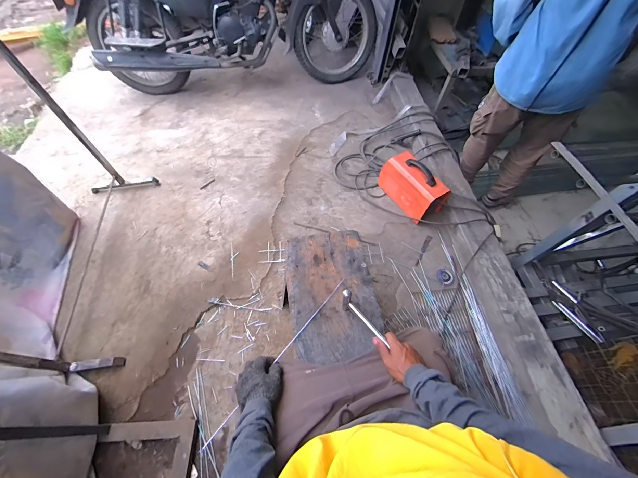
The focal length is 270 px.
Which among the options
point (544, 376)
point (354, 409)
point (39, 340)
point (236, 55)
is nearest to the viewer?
point (354, 409)

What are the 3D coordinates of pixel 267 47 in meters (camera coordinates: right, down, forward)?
(-0.347, -1.301, 1.853)

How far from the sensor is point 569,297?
119.5 cm

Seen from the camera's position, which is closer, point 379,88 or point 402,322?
point 402,322

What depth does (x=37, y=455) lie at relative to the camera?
2.354 feet

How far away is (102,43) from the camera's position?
1752 millimetres

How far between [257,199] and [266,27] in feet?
3.919

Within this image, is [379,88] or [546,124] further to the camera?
[379,88]

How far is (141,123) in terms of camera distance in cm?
188.1

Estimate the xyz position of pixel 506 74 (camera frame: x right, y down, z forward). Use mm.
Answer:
(797, -704, 1164)

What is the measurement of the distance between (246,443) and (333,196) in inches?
48.57

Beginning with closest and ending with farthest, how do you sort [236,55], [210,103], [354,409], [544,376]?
[354,409] → [544,376] → [236,55] → [210,103]

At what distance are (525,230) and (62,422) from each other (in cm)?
232.2

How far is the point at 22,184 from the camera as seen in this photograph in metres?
1.129

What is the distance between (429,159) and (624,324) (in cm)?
111.5

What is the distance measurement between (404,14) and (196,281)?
1969mm

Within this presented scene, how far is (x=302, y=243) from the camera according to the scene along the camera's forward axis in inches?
34.62

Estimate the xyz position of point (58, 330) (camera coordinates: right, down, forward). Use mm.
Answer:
(-1057, 371, 1107)

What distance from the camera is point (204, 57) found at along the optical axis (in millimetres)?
1824

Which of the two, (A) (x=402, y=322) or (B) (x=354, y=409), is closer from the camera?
(B) (x=354, y=409)

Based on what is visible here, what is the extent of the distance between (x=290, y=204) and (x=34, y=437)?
1.210m

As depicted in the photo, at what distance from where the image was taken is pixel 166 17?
169.1cm

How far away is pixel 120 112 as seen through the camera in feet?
6.423
